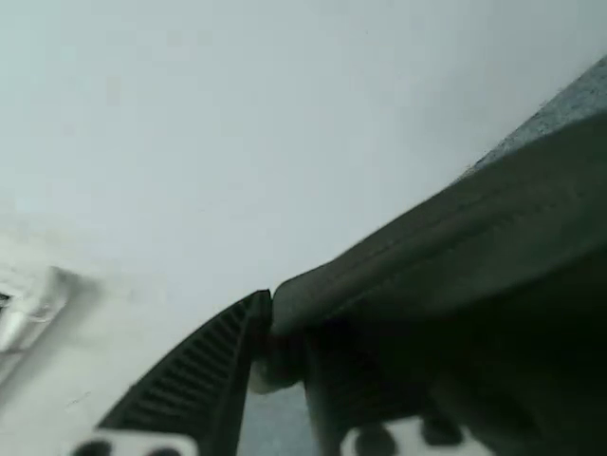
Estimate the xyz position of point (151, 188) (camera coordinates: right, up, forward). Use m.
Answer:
(-0.150, 0.040, 0.428)

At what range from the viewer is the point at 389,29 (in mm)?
377

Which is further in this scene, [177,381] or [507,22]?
[507,22]

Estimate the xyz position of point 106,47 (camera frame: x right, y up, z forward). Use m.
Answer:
(-0.165, 0.153, 0.363)

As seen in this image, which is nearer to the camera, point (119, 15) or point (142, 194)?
point (119, 15)

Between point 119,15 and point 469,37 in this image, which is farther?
point 469,37

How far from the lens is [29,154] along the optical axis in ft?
1.294

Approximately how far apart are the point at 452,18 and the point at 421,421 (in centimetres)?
38.9

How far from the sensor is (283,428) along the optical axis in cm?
48.5

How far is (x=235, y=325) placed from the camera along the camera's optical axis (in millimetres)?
115

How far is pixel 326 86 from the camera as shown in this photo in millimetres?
401

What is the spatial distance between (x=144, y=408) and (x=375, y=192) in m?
0.418

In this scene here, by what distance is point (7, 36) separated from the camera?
349 millimetres

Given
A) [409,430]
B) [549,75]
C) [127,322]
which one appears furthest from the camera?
[127,322]

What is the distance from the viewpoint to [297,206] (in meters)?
0.471

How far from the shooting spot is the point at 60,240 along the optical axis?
0.442 m

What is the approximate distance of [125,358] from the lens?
0.573 meters

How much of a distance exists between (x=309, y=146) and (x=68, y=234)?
262 millimetres

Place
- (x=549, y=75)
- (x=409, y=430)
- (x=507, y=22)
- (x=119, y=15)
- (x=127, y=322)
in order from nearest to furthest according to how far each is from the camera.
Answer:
(x=409, y=430) < (x=119, y=15) < (x=507, y=22) < (x=549, y=75) < (x=127, y=322)

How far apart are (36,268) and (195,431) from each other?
45.8 centimetres

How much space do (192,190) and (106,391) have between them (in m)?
0.360

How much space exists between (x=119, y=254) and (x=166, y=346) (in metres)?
0.170

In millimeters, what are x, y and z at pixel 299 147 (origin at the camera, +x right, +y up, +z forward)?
(-3, 82, 432)
